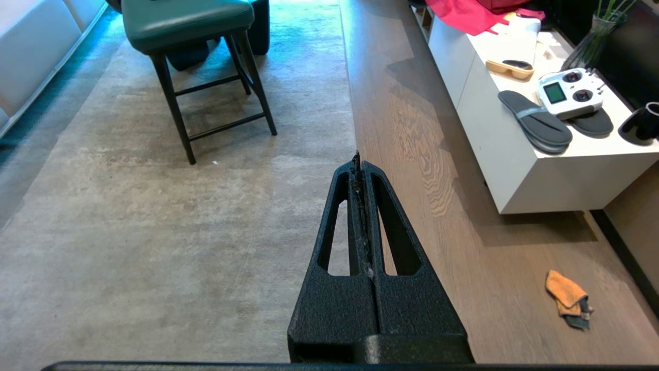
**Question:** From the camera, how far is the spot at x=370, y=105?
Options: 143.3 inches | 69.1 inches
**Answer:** 69.1 inches

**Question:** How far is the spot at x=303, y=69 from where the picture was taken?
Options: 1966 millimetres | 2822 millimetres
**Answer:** 1966 millimetres

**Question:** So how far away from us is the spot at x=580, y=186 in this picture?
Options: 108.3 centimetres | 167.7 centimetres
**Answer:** 108.3 centimetres

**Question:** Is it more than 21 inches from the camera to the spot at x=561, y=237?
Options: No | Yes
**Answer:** Yes

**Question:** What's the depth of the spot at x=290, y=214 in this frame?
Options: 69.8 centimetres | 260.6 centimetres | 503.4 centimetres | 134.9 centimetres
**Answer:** 134.9 centimetres

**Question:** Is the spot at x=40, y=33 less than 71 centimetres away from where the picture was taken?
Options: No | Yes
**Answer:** No

